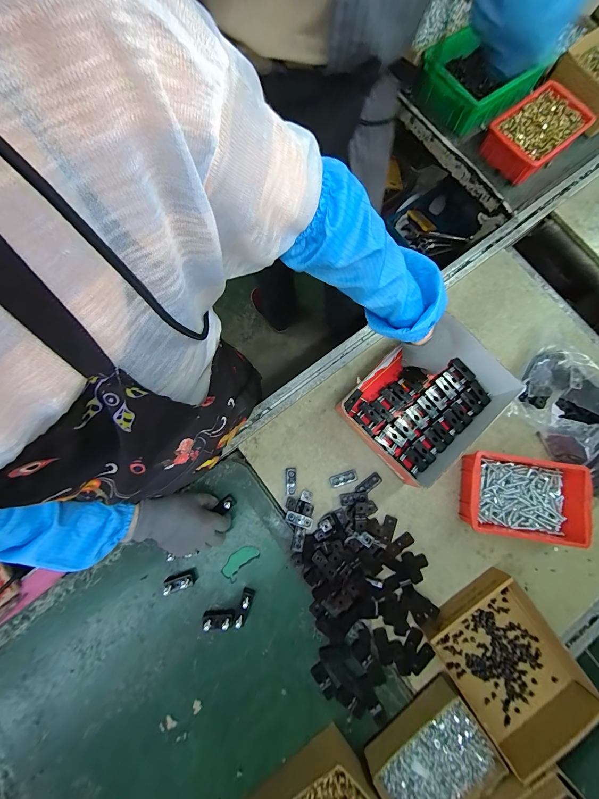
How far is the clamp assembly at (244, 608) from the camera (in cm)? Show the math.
Edge pixels: (250, 588), (236, 629)
Actual size ~ 7.2 cm
Size in the image = sqrt((250 - 236)**2 + (629 - 588)**2) = 43 px
Focal length ~ 300 px
Distance = focal length * actual size / size in the image = 300 * 7.2 / 43 = 50.2 cm
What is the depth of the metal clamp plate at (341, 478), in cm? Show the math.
Edge pixels: (329, 484), (357, 474)
Actual size ~ 5.4 cm
Size in the image = sqrt((357 - 329)**2 + (484 - 474)**2) = 30 px
Distance = focal length * actual size / size in the image = 300 * 5.4 / 30 = 54.0 cm
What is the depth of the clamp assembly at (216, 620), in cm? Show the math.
Edge pixels: (201, 620), (233, 620)
Actual size ~ 5.3 cm
Size in the image = 233 - 201 = 32 px
Distance = focal length * actual size / size in the image = 300 * 5.3 / 32 = 49.7 cm
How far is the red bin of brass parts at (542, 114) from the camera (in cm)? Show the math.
Edge pixels: (490, 166), (574, 96)
Actual size ~ 24.4 cm
Size in the image = sqrt((574 - 490)**2 + (166 - 96)**2) = 109 px
Distance = focal length * actual size / size in the image = 300 * 24.4 / 109 = 67.2 cm
